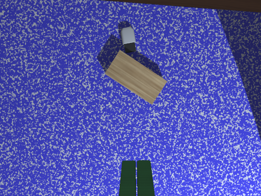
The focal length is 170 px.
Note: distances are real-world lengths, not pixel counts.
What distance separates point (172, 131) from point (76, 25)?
11.97 inches

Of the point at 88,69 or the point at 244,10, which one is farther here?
the point at 244,10

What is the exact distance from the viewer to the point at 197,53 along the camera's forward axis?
1.215ft

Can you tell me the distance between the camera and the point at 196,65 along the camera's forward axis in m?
0.372

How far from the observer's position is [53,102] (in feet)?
1.225

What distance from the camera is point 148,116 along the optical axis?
376mm

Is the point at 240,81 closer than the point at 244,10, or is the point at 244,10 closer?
the point at 240,81

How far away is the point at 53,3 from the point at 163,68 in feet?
0.886

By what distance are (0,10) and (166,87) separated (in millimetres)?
383

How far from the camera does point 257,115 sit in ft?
1.241

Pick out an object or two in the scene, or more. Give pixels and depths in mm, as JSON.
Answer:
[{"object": "block", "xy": [136, 77], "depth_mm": 344}, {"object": "plug", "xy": [128, 39], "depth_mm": 355}]

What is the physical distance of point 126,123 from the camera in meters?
0.377

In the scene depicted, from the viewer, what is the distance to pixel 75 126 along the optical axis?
376 millimetres

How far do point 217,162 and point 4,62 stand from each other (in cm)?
50.8

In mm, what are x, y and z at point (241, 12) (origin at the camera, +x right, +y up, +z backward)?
(236, 181, -367)

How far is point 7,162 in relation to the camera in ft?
1.244

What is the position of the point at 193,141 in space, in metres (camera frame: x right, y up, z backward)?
(0.139, -0.094, -0.380)

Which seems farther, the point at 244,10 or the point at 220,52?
the point at 244,10
